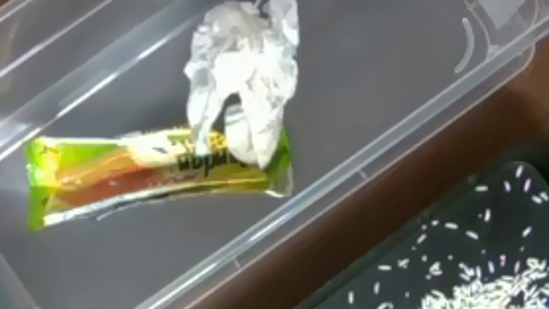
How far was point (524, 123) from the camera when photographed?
347mm

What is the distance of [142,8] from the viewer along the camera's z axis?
0.336 metres

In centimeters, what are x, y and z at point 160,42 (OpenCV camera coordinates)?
(-6.0, -6.0, 36.3)

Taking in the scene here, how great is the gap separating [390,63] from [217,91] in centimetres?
9.8

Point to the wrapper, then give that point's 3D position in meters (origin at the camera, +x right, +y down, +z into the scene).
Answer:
(160,174), at (-0.057, 0.011, 0.334)

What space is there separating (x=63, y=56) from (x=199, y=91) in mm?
65

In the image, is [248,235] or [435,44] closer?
[248,235]

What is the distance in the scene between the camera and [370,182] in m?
0.352

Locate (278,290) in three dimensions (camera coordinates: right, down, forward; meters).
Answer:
(0.003, 0.075, 0.348)

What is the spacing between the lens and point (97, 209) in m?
0.333

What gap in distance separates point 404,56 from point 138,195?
0.526 feet

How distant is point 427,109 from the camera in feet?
0.875

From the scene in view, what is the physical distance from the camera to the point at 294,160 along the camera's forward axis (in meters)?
0.353

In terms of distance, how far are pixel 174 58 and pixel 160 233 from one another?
0.314ft

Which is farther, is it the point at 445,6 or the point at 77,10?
the point at 445,6

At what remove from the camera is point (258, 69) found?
32.4cm

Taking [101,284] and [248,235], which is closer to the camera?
[248,235]

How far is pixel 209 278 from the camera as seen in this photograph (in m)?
0.348
